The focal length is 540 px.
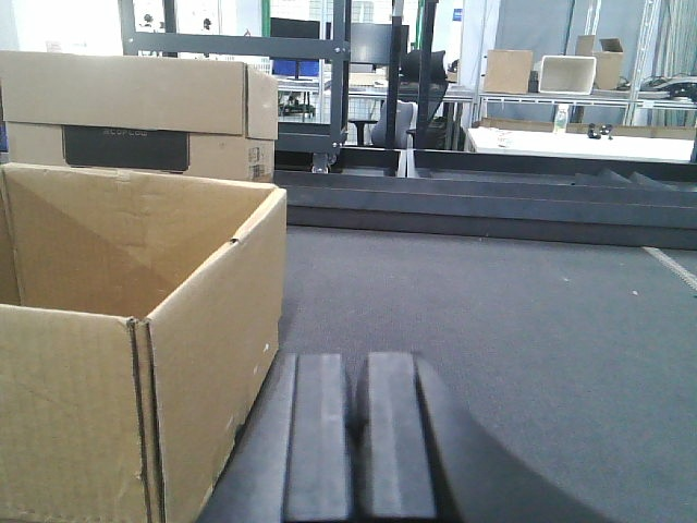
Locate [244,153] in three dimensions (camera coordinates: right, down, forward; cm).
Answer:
(-19.8, -17.5, 103.5)

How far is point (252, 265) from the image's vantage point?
45.7 centimetres

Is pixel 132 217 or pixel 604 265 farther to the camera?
pixel 604 265

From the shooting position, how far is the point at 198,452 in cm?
38.1

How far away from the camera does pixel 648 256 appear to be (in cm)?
95.2

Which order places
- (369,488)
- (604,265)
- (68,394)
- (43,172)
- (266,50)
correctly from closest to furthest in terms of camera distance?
(369,488) < (68,394) < (43,172) < (604,265) < (266,50)

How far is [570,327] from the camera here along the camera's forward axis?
705 mm

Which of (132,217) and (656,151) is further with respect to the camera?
(656,151)

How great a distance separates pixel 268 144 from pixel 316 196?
231 mm

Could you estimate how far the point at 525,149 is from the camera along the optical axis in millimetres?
2203

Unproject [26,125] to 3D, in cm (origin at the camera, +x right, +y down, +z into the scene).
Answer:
(-60.8, -22.4, 102.9)

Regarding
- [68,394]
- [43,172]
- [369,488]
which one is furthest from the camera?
[43,172]

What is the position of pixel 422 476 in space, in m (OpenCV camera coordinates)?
(0.010, 0.031, 0.071)

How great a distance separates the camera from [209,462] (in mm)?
407

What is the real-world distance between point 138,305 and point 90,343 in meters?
0.347

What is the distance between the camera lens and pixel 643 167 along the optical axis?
1806 mm

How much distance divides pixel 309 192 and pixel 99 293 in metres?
0.473

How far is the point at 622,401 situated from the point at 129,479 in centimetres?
47.8

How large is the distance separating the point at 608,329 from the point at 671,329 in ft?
0.281

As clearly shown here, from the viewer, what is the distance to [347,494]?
6.9 centimetres

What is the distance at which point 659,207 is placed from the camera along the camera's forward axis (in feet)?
3.183

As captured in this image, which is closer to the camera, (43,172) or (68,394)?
(68,394)

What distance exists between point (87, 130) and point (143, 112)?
0.117 meters
